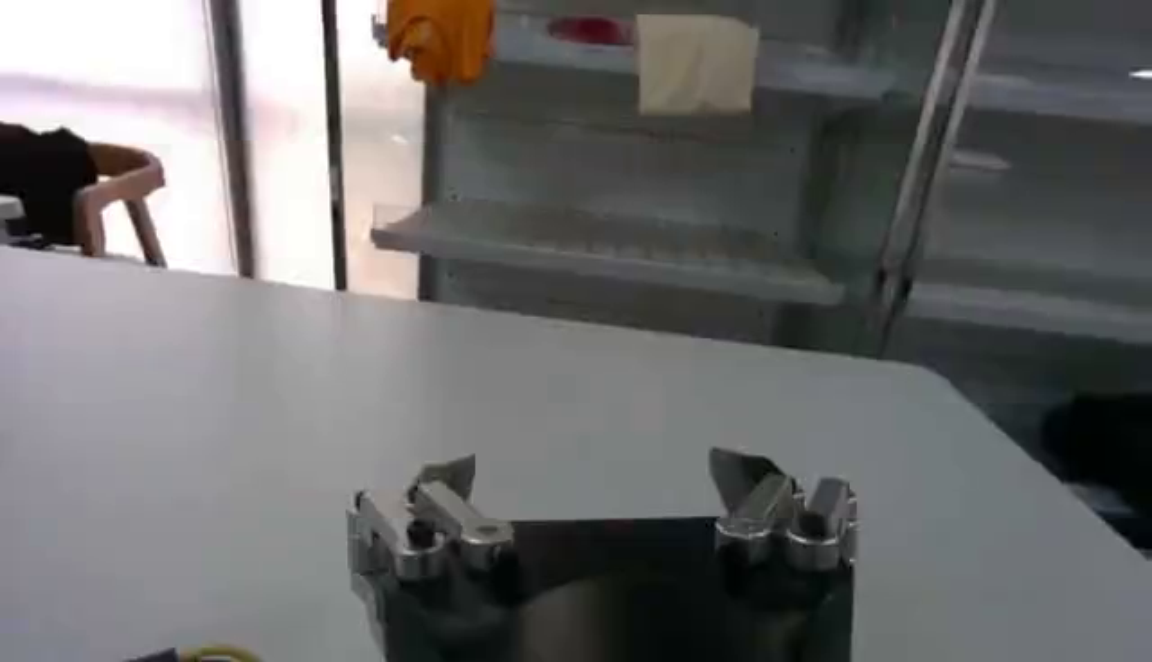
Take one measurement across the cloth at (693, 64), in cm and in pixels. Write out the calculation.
Actual span ≈ 19.2 cm
Endpoints: (639, 64), (755, 64)
Span in the image = 755 − 639 = 116 px
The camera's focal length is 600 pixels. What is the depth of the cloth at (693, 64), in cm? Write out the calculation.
Distance = focal length × actual span ÷ span in the image = 600 × 19.2 ÷ 116 = 99.3 cm
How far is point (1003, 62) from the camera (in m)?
1.24
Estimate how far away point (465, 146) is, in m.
1.45
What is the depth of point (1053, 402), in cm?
142.5
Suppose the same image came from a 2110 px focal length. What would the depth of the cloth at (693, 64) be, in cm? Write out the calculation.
Distance = focal length × actual span ÷ span in the image = 2110 × 19.2 ÷ 116 = 349.2 cm
